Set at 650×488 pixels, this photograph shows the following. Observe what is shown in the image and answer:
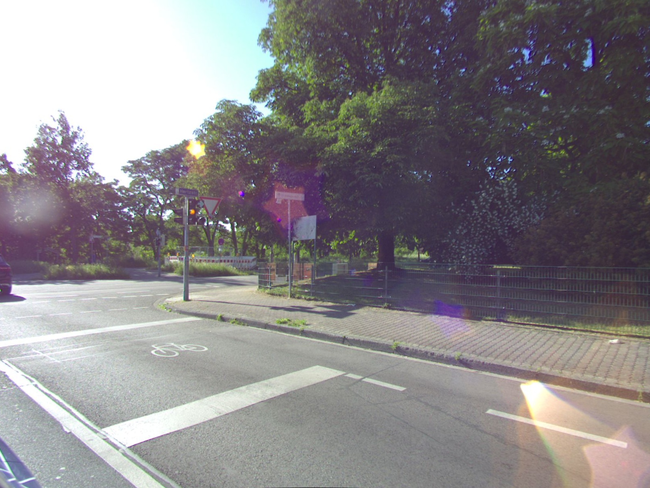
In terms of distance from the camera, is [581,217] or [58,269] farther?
[58,269]

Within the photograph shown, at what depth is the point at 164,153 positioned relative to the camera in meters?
48.9

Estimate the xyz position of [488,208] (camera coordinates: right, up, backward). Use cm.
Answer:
(463, 98, -1156)

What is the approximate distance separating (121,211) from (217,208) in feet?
126

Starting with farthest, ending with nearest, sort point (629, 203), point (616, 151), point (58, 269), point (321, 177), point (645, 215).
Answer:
point (58, 269) → point (321, 177) → point (616, 151) → point (629, 203) → point (645, 215)

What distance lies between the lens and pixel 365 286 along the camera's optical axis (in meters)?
11.4

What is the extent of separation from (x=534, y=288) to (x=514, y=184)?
2995 millimetres

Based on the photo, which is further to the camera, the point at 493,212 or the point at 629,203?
the point at 493,212

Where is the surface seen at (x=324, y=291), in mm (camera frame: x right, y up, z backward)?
(-17, -1240, -10934)

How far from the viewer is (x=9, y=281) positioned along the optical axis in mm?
14255

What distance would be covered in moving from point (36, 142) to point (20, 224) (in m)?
7.88

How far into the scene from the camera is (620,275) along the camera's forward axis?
853 centimetres

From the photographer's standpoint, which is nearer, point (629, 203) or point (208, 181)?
point (629, 203)

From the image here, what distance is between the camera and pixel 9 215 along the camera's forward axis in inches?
1614

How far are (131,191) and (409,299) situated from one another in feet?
163

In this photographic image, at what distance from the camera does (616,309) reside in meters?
7.49

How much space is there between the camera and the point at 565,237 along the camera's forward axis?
9208 millimetres

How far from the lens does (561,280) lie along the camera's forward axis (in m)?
9.18

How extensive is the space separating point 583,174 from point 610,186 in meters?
1.34

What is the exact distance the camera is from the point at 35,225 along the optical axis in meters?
46.5

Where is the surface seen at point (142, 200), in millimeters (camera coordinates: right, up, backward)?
(-21807, 5035, -47904)

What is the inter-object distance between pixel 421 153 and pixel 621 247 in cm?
643

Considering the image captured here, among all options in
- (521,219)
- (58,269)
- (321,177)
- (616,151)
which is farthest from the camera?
(58,269)
